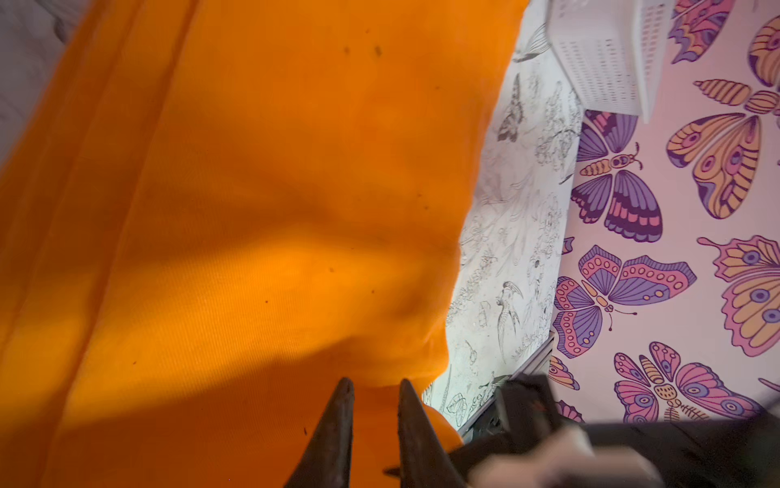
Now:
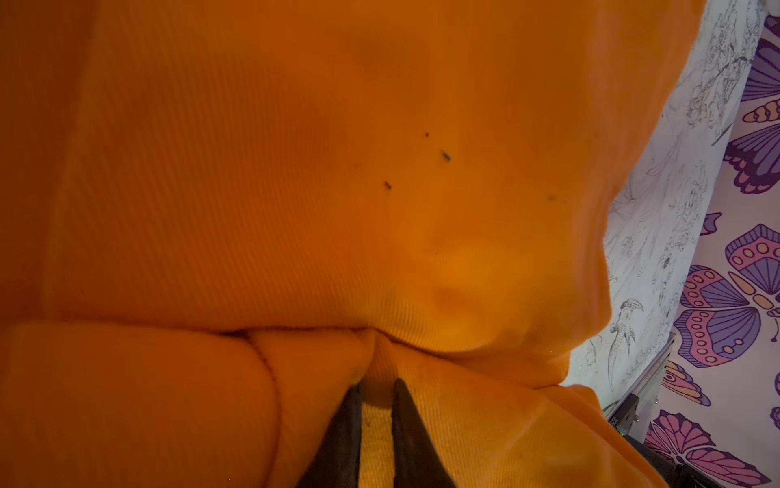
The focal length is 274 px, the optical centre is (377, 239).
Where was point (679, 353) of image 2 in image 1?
[557, 348]
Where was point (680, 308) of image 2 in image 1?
[555, 309]
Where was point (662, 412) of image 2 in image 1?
hidden
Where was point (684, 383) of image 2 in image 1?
[562, 373]
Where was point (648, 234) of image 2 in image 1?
[518, 233]
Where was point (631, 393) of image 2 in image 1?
[522, 372]
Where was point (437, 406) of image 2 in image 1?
[360, 251]
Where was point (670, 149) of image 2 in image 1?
[527, 175]
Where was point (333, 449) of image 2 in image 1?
on the gripper
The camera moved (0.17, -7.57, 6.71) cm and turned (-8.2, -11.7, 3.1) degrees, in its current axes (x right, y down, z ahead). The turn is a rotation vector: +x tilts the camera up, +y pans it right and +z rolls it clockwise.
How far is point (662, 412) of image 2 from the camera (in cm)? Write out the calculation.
Match in image 1: hidden, so can't triangulate
Depth ≈ 57.1 cm
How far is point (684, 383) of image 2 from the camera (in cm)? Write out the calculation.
Match in image 1: (562, 373)
Lens distortion: small, but non-square pixels can throw off triangulation
Depth ≈ 53.9 cm
